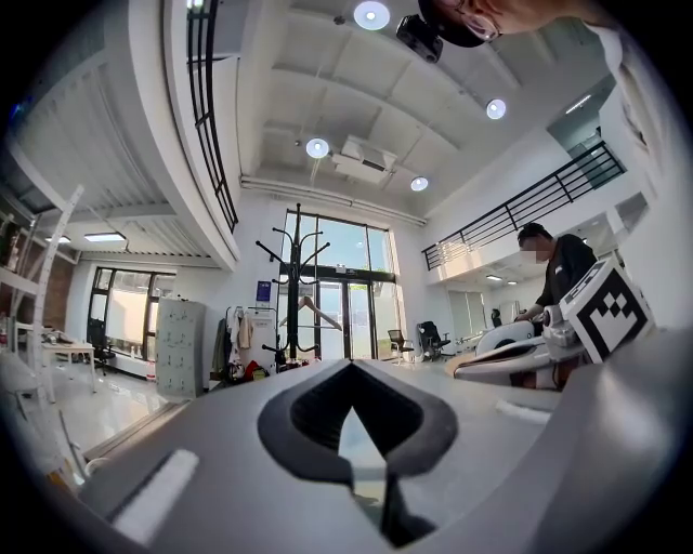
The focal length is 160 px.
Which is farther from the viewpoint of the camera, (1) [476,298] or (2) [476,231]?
(1) [476,298]

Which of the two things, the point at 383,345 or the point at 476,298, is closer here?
the point at 383,345

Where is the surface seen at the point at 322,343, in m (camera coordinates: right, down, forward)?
(-0.617, 1.573, 3.656)

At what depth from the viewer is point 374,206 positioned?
461.4 cm

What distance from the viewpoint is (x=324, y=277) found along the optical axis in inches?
162.61

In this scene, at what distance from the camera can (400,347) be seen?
4126mm

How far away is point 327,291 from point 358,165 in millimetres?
3274

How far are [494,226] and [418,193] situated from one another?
2.853m

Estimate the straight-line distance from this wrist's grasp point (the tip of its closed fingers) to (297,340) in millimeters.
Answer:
664

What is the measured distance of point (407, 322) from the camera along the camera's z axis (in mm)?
4264

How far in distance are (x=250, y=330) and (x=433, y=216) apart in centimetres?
602.2

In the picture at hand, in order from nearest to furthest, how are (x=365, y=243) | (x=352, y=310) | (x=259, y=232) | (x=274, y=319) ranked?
(x=274, y=319) → (x=259, y=232) → (x=352, y=310) → (x=365, y=243)

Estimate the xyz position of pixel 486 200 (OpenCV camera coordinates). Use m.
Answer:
(3.626, -2.006, 3.288)

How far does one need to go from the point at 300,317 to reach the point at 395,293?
9.305 ft

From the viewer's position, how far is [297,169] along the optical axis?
4.185m

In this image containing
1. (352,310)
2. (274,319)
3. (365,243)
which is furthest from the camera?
(365,243)

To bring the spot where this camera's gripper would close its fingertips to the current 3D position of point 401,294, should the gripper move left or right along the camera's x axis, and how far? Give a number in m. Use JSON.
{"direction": "right", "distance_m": 1.505}

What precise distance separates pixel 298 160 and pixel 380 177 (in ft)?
7.763

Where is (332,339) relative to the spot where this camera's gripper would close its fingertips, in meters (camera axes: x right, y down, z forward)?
(-0.380, 1.458, 3.682)

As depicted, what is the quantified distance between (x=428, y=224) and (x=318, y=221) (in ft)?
11.906

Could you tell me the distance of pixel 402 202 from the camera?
5295mm

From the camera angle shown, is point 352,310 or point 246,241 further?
point 352,310

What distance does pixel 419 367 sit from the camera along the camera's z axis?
11.606ft

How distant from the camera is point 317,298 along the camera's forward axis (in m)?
3.949

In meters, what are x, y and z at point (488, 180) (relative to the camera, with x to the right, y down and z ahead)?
(3.782, -2.616, 3.192)

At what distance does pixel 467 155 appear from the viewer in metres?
3.428

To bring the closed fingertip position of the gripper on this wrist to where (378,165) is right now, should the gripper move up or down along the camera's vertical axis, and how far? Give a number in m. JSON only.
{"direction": "up", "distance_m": 2.567}
